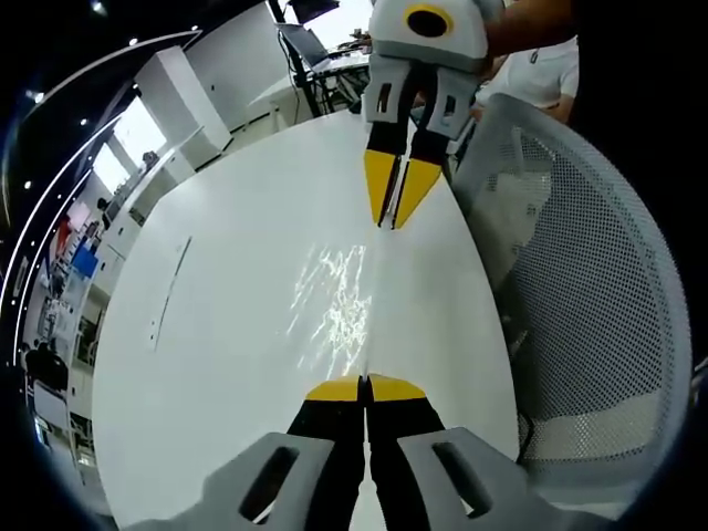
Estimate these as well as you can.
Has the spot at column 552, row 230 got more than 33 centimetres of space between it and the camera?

no

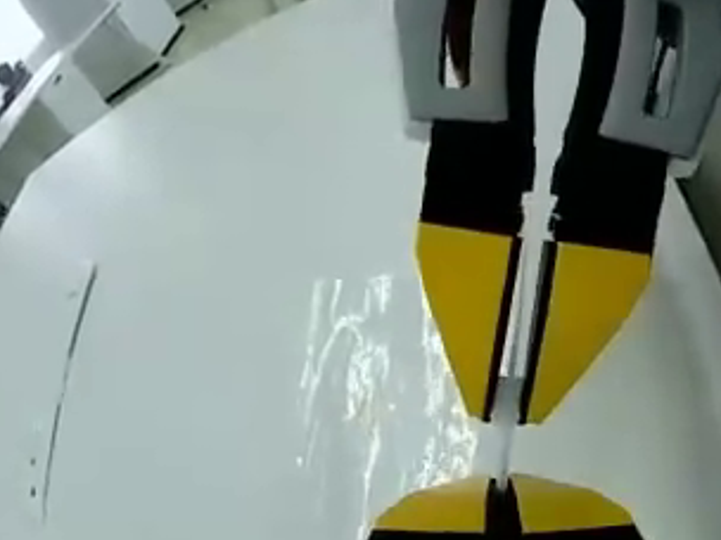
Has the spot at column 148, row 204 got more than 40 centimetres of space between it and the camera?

yes

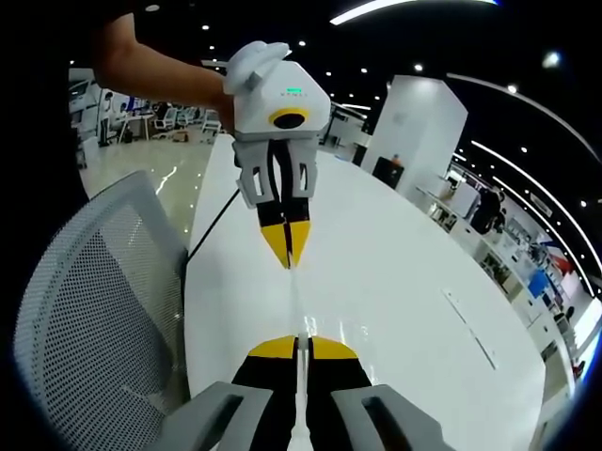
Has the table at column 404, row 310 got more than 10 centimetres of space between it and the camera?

yes

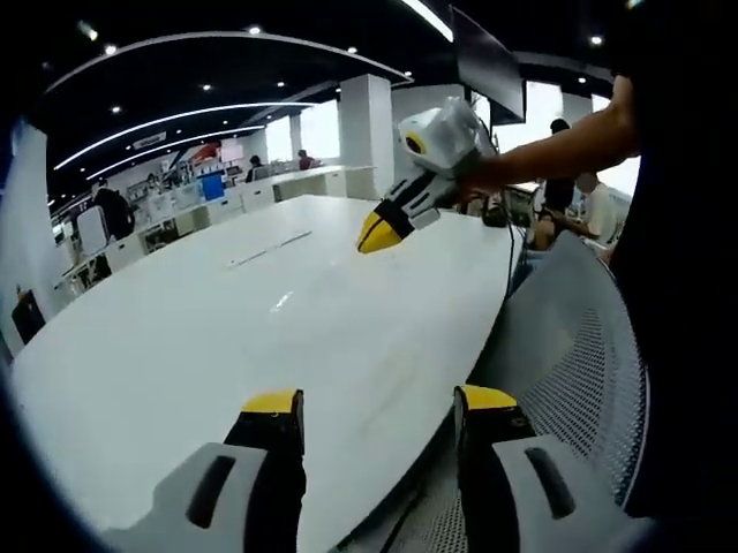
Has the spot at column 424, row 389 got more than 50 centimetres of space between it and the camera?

no

